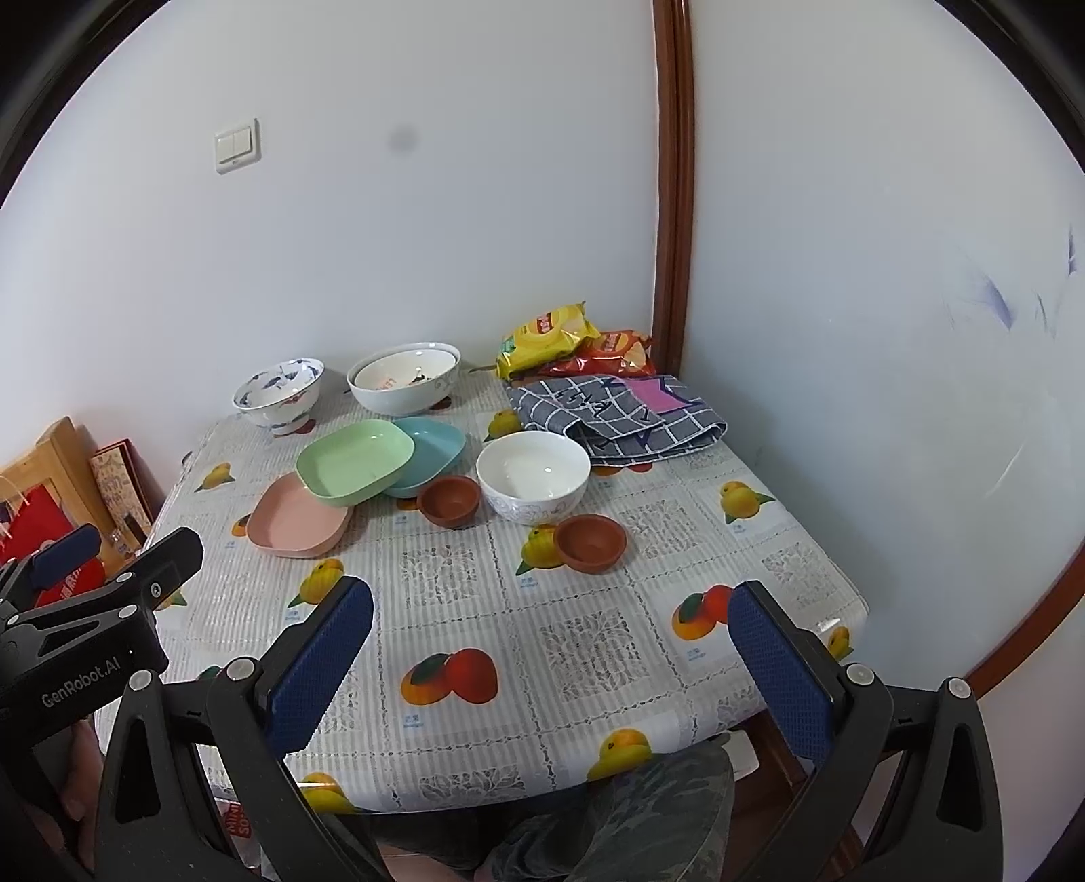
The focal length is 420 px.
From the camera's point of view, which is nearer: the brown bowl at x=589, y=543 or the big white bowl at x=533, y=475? brown bowl
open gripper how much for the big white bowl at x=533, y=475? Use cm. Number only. 11.8
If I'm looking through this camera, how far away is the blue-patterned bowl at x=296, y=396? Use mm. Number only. 558
